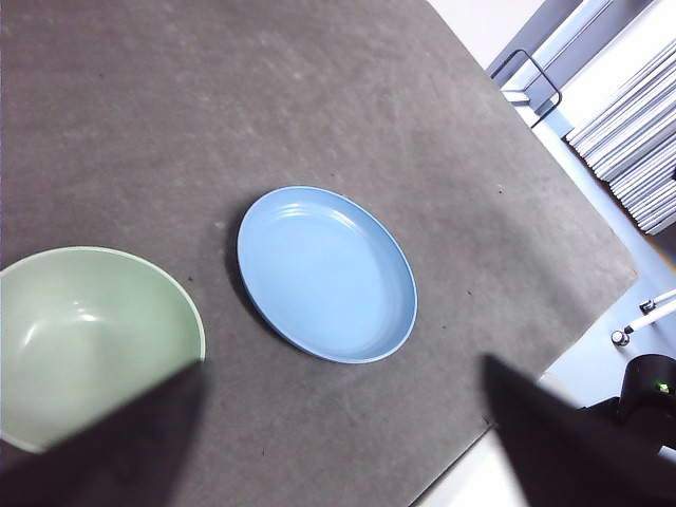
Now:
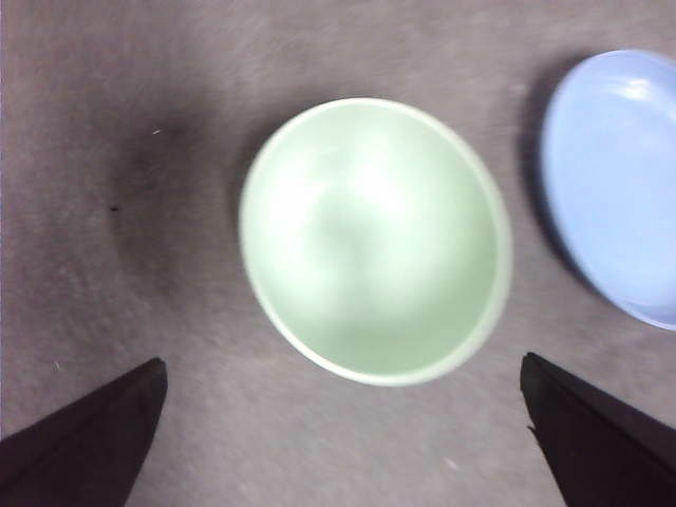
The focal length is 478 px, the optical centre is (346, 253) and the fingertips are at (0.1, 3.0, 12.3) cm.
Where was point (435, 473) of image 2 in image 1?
out of view
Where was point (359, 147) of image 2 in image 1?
[80, 285]
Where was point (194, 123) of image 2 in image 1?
out of view
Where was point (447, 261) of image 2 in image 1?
[171, 357]
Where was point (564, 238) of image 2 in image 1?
[269, 321]
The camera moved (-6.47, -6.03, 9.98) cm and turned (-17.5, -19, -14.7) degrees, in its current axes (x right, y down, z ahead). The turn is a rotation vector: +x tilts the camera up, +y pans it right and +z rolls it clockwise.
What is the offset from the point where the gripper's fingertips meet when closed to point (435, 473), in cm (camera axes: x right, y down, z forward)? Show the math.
Match in image 1: out of view, so can't triangulate
Depth by eye ≈ 27.3 cm
Right of the camera = (x − centre x) × depth ÷ focal length = (435 − 346) × 27.3 ÷ 478 = 5.1 cm
Down from the camera = (y − centre y) × depth ÷ focal length = (473 − 253) × 27.3 ÷ 478 = 12.6 cm
Offset = (right, down, depth) − fingertips = (5.1, 12.6, 27.3) − (0.1, 3.0, 12.3) = (5.0, 9.6, 15.0) cm
If I closed now, would that point be between the fingertips? no
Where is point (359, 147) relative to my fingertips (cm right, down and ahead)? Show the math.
Match in image 1: (80, 285)
Lens distortion: small
Without the rotation = (80, 285) rotated by (17.5, 19, 14.7) degrees = (272, 97)
Disparity in x = 272 − 359 = -87 px
Pixels from centre = 272 − 346 = -74 px
Depth = (focal length × move right − pixels from centre × move ahead) ÷ disparity = (478 × (-6.47) − (-74) × 9.98) ÷ (-87) = (-3092.66 − (-738.52)) ÷ (-87) = -2354.14 ÷ (-87) = 27.1 cm
Right of the camera = (x − centre x) × depth ÷ focal length = (359 − 346) × 27.1 ÷ 478 = 0.7 cm
Down from the camera = (y − centre y) × depth ÷ focal length = (147 − 253) × 27.1 ÷ 478 = -6.0 cm
Offset = (right, down, depth) − fingertips = (0.7, -6.0, 27.1) − (0.1, 3.0, 12.3) = (0.6, -9.0, 14.8) cm
If I closed now, would that point be between the fingertips? no
